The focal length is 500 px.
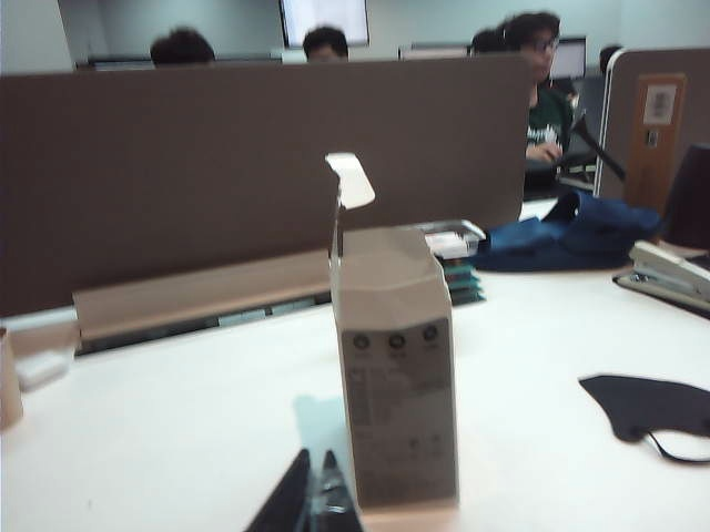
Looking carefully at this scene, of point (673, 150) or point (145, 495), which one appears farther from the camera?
point (673, 150)

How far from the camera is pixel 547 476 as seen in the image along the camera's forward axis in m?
0.410

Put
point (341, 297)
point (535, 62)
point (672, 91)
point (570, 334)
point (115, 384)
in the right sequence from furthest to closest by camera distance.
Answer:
1. point (535, 62)
2. point (672, 91)
3. point (570, 334)
4. point (115, 384)
5. point (341, 297)

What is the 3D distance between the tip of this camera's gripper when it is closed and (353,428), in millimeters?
265

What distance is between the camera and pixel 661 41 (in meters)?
4.552

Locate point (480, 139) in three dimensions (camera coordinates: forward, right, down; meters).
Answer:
(0.904, 0.209, -0.230)

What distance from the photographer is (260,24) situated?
14.298 feet

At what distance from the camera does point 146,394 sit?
551 millimetres

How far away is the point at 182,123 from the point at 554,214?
61.7 centimetres

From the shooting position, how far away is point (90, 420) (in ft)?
1.679

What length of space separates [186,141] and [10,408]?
1.307 ft

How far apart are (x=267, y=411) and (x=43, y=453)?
0.205m

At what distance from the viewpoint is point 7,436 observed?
1.617ft

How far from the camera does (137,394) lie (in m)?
0.552

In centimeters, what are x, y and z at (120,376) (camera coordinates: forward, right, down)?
(59.1, -28.5, 12.7)

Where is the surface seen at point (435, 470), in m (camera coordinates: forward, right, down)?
(0.369, 0.052, 0.148)

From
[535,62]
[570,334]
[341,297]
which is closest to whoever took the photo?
[341,297]

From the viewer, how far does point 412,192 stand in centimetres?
88.6

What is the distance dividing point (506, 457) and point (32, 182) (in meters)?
0.662

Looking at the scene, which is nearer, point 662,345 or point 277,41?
point 662,345

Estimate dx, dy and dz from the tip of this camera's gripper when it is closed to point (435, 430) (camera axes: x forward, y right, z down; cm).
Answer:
(26.0, 5.9, 7.7)

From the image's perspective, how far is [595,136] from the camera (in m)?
1.010

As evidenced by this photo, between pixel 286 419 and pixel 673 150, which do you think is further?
pixel 673 150

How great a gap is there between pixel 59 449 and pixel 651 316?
2.277ft

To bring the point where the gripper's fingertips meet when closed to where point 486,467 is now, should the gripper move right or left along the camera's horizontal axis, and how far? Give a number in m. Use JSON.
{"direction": "right", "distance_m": 0.111}

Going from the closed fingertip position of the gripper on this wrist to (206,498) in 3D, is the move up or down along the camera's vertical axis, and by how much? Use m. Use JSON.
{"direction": "down", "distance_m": 0.147}

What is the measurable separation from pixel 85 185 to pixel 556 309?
26.16 inches
